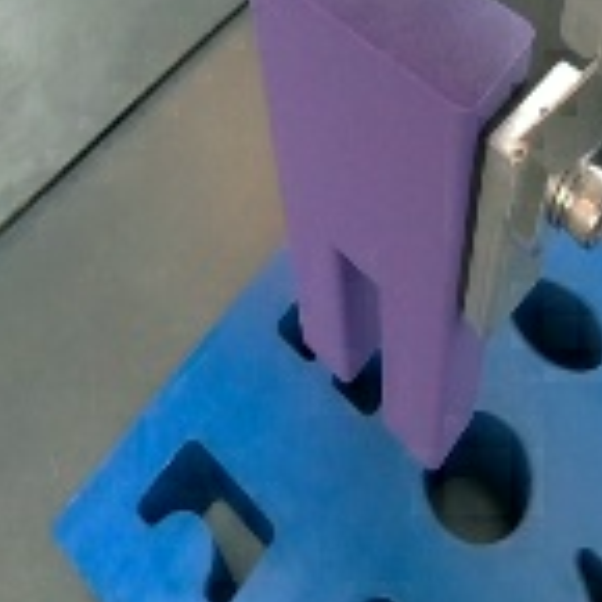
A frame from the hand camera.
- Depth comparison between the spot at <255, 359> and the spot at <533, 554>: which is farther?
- The spot at <255, 359>.
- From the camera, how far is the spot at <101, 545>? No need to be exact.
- 257 millimetres.
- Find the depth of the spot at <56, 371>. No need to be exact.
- 358 millimetres.
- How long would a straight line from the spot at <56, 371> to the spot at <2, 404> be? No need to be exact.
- 29 millimetres.
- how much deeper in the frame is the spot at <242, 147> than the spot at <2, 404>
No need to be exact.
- 61 millimetres.
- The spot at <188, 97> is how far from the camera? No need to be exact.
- 441 millimetres.
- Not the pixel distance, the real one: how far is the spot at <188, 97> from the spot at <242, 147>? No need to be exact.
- 55 millimetres.
